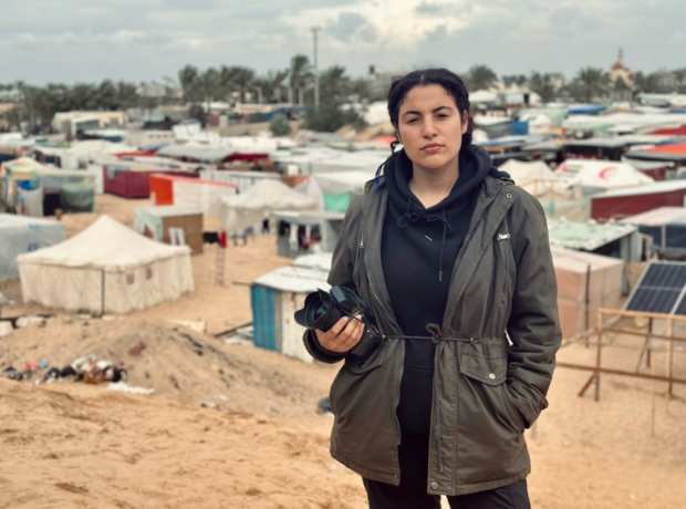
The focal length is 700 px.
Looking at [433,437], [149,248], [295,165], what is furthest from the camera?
[295,165]

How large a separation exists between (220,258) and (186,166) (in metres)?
17.3

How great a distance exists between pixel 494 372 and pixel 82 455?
422 centimetres

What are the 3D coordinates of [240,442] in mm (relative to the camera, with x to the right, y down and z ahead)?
(-962, 1763, 6570)

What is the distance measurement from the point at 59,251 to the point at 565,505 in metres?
15.3

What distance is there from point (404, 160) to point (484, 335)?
0.64 meters

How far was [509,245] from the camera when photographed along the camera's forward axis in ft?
6.96

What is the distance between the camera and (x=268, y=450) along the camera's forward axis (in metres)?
6.36

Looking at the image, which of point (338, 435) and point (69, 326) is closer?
point (338, 435)

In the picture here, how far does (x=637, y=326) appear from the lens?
14188 millimetres

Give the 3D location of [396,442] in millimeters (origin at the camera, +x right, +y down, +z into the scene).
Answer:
(163, 571, 2127)

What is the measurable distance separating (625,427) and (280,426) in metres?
5.45

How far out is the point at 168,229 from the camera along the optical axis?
2327 centimetres

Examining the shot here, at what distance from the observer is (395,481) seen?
2139 millimetres

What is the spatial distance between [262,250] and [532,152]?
20271 millimetres

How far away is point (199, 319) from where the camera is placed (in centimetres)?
1677

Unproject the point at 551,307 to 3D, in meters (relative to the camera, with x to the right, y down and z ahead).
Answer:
(0.64, 0.16, 2.14)

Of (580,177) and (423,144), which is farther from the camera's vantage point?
(580,177)

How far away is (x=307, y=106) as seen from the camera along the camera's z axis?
7756cm

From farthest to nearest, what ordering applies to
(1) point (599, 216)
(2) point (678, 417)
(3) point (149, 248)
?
(1) point (599, 216), (3) point (149, 248), (2) point (678, 417)

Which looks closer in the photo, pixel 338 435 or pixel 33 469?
pixel 338 435

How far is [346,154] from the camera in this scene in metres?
38.9

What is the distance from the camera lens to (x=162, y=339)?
1071 cm
